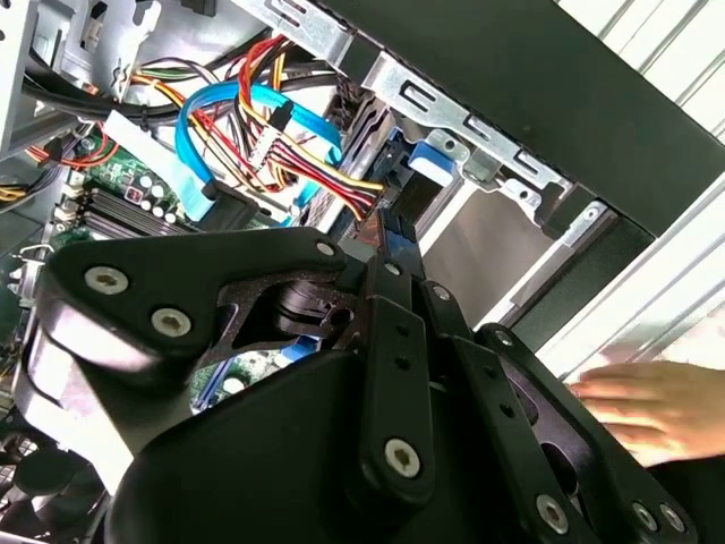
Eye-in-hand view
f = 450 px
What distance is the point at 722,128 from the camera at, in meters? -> 0.327 meters
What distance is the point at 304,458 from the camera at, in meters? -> 0.066 meters
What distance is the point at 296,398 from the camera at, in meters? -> 0.075 meters
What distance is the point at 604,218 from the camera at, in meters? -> 0.169 meters
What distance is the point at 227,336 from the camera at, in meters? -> 0.097 meters
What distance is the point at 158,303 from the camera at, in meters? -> 0.072 meters
